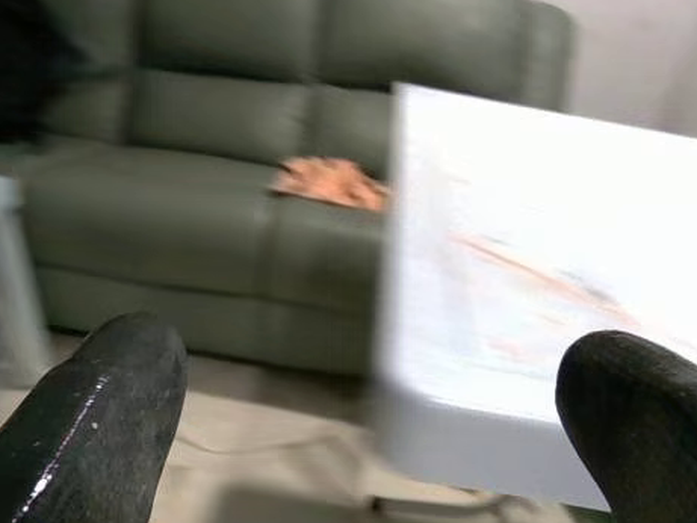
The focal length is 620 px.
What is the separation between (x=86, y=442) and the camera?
0.063 meters

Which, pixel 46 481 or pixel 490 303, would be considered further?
pixel 490 303

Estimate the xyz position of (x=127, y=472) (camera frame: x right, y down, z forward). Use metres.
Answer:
(-0.027, 0.026, 0.073)

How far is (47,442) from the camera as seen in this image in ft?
0.203

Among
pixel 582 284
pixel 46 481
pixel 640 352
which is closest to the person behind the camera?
pixel 46 481

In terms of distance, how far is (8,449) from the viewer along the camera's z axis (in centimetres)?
6.1

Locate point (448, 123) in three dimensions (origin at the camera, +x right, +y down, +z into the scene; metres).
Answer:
(0.118, -0.163, 0.744)

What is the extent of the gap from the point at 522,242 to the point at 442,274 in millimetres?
100

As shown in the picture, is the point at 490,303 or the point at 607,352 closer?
the point at 607,352

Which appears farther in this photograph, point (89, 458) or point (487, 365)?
point (487, 365)

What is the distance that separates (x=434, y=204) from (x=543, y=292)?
0.136 m

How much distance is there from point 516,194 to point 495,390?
0.307m

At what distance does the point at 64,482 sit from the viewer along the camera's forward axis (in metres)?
0.059

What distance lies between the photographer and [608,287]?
15.16 inches

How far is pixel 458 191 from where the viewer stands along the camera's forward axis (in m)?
0.519

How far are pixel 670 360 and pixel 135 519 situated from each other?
0.074 metres

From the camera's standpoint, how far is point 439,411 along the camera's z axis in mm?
258

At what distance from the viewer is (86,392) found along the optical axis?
0.230ft

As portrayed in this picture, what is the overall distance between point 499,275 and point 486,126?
433mm

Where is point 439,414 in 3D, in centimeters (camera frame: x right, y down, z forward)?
(3.9, 6.6, 25.9)

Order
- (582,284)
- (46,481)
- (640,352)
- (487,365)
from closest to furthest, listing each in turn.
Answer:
(46,481) < (640,352) < (487,365) < (582,284)

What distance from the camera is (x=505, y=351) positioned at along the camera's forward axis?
0.974 feet

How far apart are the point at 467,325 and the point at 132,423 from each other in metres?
0.255
